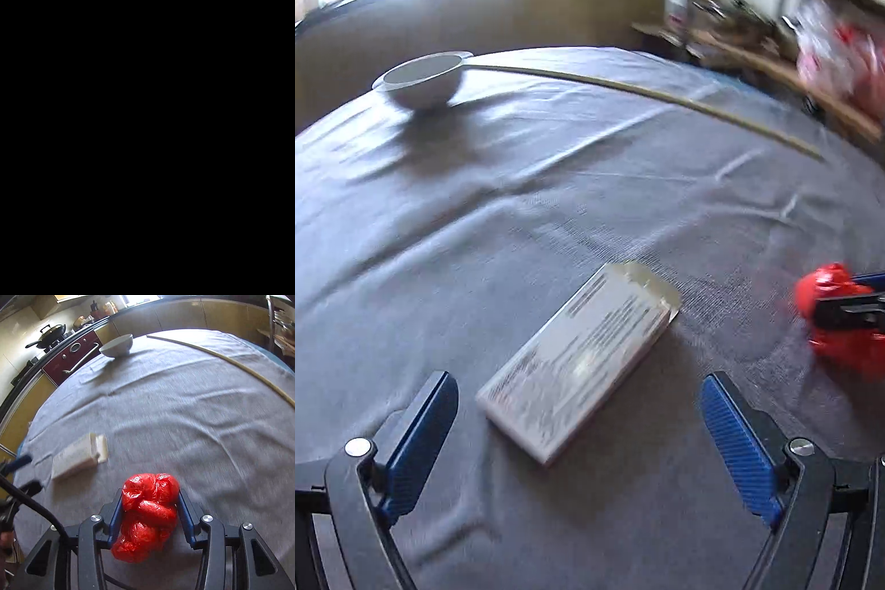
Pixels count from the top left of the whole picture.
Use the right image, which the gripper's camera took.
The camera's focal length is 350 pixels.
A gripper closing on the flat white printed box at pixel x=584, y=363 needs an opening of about 5 centimetres.
